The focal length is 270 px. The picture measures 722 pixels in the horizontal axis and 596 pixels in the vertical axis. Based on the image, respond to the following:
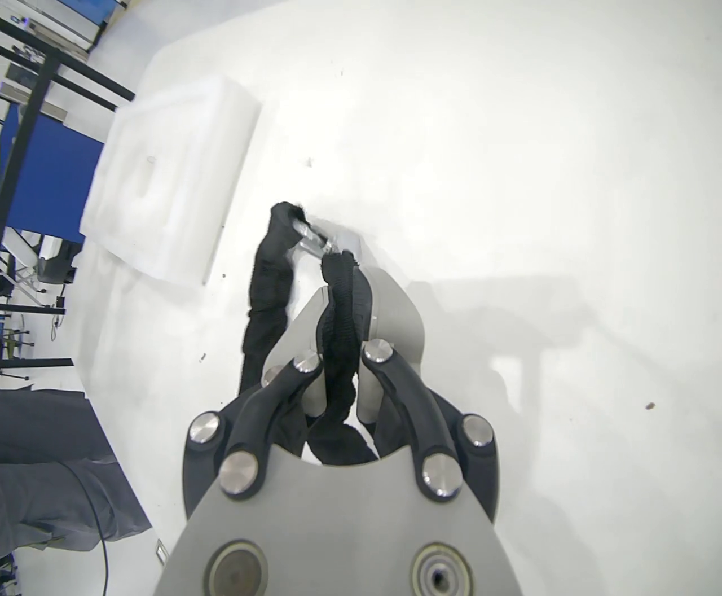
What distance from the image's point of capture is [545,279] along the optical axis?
13.3cm

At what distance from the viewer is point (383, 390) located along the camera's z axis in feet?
0.261

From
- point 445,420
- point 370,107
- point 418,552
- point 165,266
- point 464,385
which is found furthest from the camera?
point 165,266

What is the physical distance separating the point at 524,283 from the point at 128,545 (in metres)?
2.038

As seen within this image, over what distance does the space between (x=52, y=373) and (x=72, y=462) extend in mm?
1810

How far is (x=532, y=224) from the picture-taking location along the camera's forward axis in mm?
139

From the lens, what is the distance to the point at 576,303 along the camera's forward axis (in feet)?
0.408

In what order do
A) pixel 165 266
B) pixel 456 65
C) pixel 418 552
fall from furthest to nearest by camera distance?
pixel 165 266 > pixel 456 65 > pixel 418 552

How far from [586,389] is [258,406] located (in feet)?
0.469

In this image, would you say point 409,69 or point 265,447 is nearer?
point 265,447

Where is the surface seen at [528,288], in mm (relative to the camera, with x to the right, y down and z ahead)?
(92, 2, 136)

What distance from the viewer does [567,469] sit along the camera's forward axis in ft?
0.380

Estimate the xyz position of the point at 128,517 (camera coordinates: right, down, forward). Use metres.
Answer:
(-0.532, 0.558, 0.593)

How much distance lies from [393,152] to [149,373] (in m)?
0.357

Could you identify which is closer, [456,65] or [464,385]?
[464,385]

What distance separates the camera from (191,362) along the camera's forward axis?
274 millimetres

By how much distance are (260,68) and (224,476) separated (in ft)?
1.214

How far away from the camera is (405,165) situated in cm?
18.3

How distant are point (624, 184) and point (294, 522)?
0.611 feet

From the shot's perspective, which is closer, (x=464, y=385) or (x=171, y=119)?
(x=464, y=385)

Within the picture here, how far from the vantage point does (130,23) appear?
244.7 centimetres

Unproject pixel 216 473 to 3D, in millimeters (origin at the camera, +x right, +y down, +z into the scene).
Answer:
(-32, 45, 62)

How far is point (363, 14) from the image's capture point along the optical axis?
223 millimetres
